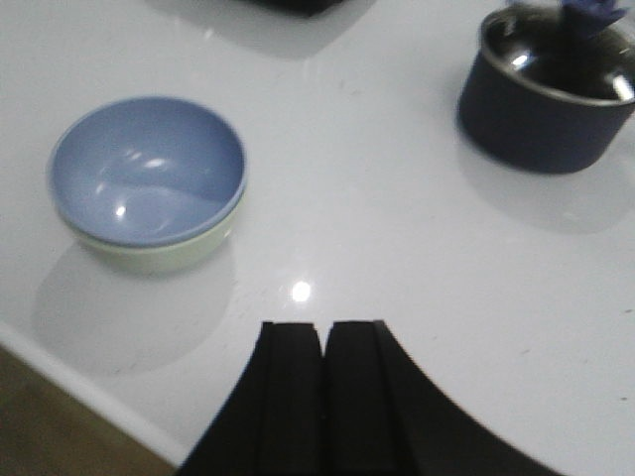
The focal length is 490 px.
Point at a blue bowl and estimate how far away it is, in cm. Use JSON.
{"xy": [146, 173], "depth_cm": 40.5}
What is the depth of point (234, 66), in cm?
57.2
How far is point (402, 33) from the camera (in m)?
0.66
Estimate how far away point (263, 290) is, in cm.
37.3
